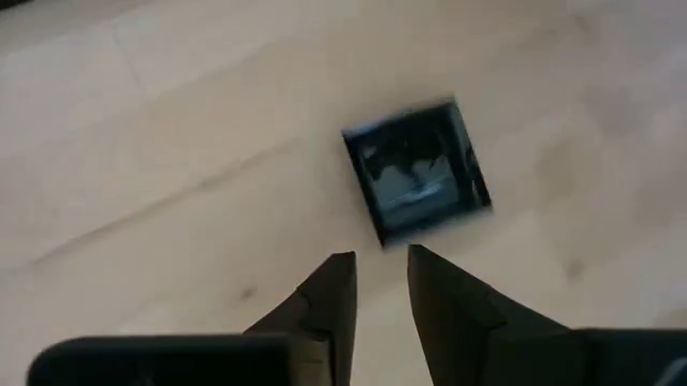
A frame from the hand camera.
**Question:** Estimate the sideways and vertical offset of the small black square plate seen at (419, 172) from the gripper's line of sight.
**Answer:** 2.7 cm right, 0.6 cm up

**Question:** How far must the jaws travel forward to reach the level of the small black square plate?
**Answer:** 7.6 cm

